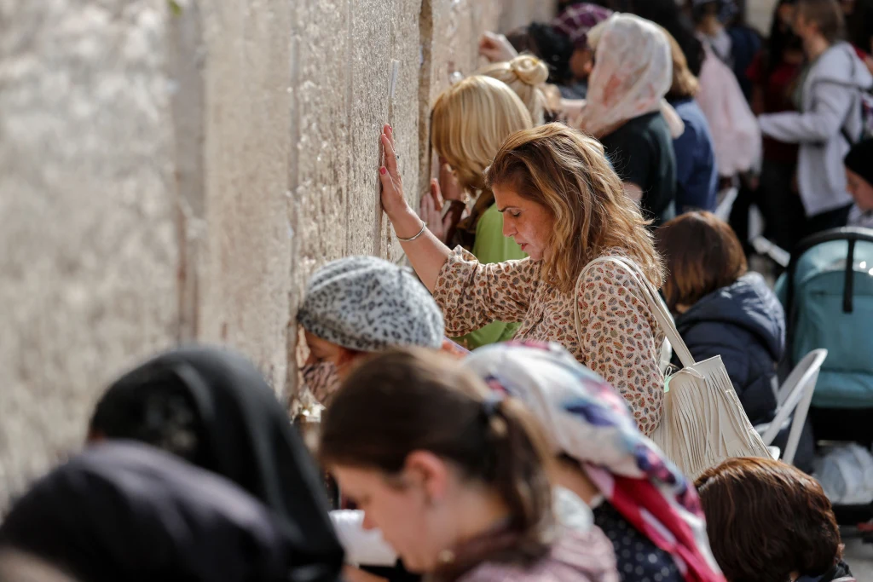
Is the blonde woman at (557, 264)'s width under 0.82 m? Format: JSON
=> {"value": true}
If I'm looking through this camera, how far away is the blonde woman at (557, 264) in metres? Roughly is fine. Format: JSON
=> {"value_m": 4.1}
